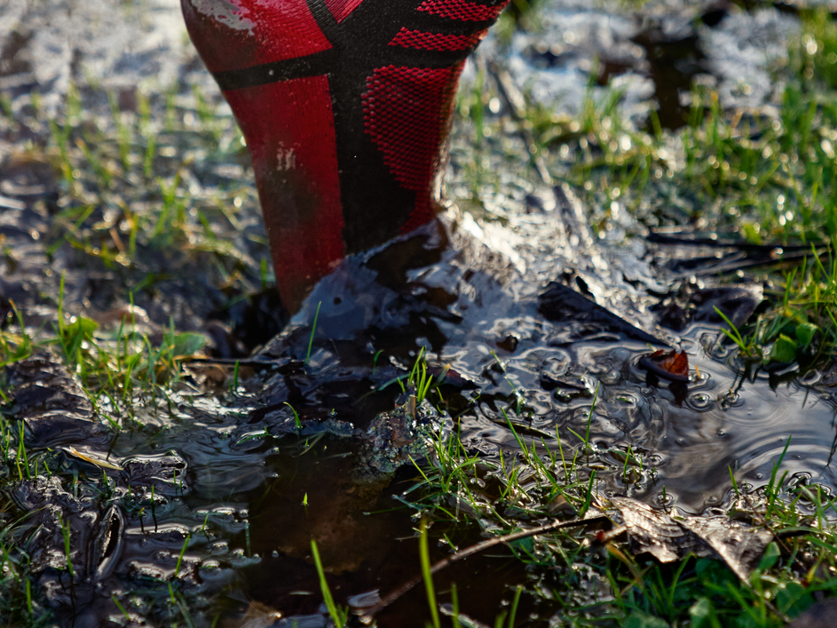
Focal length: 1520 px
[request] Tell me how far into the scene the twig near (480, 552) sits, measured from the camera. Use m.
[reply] roughly 0.603 meters
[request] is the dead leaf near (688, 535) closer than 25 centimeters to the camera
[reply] no
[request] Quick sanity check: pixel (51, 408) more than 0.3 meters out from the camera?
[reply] yes
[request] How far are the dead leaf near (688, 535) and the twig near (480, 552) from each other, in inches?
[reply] roughly 3.2 inches
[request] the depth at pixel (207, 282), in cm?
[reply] roughly 80.0 centimeters
